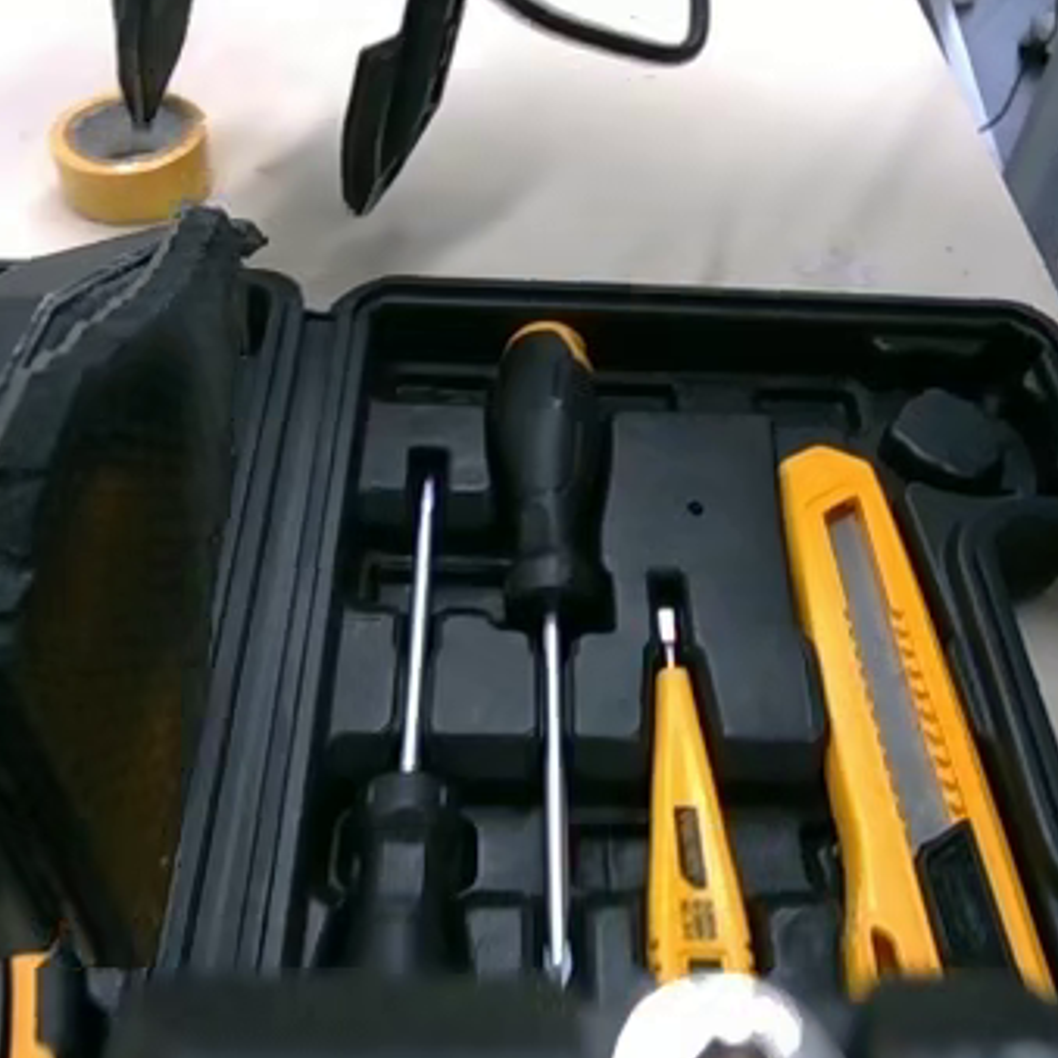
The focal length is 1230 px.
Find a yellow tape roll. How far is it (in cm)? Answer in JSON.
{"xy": [113, 182], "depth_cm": 37.5}
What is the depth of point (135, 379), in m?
0.070
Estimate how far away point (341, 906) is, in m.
0.215
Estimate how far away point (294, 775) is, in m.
0.227
